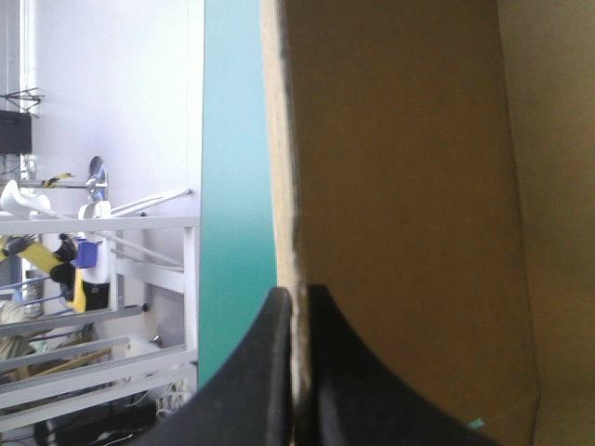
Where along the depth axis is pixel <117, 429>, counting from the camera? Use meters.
Roughly 1.895 meters.
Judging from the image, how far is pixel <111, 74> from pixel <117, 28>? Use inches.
Best guess: 12.5 inches.
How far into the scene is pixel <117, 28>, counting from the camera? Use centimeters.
It's 320.8 centimeters away.
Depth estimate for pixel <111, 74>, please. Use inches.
Somewhere near 128.8 inches.
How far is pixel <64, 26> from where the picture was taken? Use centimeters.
Its depth is about 406.6 centimeters.
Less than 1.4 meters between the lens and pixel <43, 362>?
no
